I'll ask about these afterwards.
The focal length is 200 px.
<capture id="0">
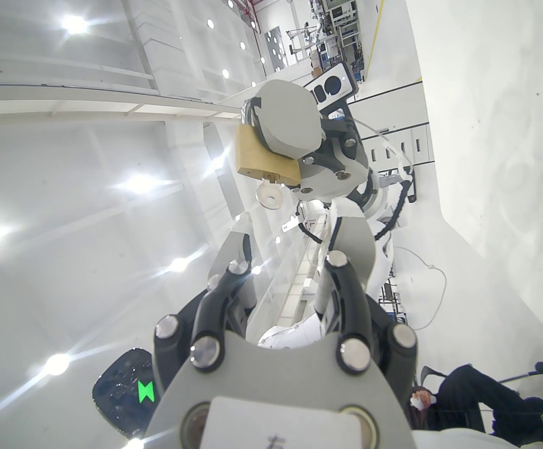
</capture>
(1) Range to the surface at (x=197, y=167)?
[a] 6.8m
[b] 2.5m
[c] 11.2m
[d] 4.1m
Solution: [d] 4.1m
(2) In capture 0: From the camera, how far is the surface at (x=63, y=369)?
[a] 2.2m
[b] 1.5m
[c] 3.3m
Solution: [a] 2.2m
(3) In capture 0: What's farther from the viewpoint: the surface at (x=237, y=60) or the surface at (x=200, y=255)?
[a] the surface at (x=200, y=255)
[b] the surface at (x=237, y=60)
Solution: [b] the surface at (x=237, y=60)
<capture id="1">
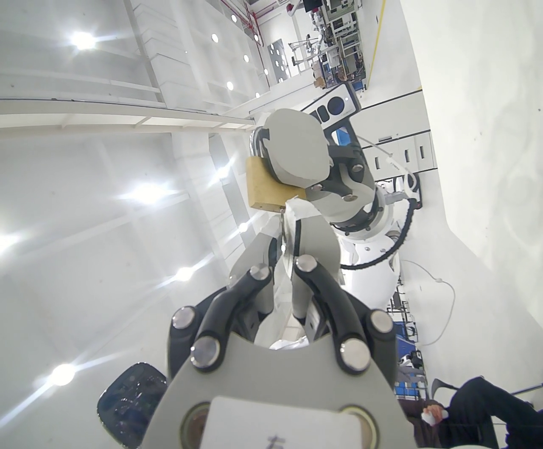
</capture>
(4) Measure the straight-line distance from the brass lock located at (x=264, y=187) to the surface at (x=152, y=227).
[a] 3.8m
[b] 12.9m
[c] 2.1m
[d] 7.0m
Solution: [a] 3.8m
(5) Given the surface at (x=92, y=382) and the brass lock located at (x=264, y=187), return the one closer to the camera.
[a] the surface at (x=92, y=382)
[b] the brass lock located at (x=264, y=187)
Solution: [b] the brass lock located at (x=264, y=187)
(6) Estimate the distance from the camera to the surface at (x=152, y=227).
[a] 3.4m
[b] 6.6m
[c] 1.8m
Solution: [a] 3.4m
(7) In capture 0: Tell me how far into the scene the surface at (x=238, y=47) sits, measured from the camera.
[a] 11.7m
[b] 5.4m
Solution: [b] 5.4m
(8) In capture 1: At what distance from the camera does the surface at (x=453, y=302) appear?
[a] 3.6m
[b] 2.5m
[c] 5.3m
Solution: [b] 2.5m
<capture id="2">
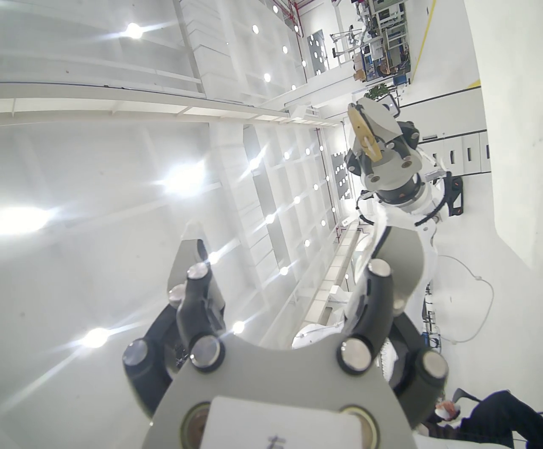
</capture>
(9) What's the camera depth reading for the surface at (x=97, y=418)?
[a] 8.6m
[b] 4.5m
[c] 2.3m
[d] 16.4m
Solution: [c] 2.3m
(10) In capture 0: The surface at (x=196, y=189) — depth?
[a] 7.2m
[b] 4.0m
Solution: [b] 4.0m
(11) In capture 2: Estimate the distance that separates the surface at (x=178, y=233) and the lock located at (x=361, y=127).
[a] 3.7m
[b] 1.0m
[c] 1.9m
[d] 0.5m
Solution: [a] 3.7m
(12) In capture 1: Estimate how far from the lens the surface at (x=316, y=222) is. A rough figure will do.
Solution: 0.1m
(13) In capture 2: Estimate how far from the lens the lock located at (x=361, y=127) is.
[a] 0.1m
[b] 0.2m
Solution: [b] 0.2m
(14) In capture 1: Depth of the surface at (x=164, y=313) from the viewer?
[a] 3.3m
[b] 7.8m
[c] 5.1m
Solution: [a] 3.3m
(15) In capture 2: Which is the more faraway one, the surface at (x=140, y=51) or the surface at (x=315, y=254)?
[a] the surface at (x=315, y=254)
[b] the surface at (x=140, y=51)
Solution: [a] the surface at (x=315, y=254)
